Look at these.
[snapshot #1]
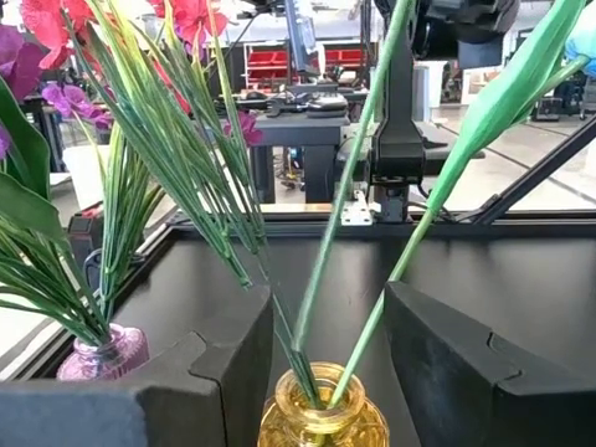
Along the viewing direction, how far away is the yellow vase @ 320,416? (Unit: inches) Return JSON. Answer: {"result_in": 7.5}
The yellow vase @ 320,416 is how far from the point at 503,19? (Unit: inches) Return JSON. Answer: {"result_in": 10.9}
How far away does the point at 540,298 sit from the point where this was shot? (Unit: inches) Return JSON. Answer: {"result_in": 18.5}
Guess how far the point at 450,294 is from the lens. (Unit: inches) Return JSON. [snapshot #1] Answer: {"result_in": 19.0}
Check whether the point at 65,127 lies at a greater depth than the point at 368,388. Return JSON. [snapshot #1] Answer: {"result": true}
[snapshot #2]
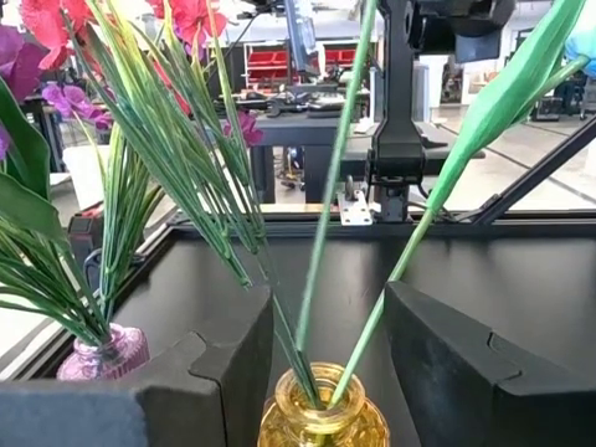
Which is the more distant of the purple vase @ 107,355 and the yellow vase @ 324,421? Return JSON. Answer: {"result": "purple vase"}
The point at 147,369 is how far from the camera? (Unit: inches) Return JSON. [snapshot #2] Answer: {"result_in": 2.4}
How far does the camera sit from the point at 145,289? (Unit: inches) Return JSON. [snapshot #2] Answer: {"result_in": 20.3}
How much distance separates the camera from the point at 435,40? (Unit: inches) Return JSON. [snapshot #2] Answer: {"result_in": 14.3}
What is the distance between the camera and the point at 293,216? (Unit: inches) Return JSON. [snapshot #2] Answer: {"result_in": 27.8}
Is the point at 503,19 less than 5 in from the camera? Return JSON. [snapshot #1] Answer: {"result": false}
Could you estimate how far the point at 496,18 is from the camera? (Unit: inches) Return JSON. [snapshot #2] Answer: {"result_in": 10.9}
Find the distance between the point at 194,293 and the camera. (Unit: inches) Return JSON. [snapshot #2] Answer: {"result_in": 19.8}
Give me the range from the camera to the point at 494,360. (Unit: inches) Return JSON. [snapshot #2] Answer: {"result_in": 2.5}
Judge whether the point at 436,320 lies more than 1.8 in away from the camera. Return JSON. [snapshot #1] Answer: {"result": true}
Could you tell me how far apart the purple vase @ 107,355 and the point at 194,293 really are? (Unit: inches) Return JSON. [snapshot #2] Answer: {"result_in": 9.0}
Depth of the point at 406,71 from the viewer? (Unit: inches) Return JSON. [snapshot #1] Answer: {"result_in": 22.5}
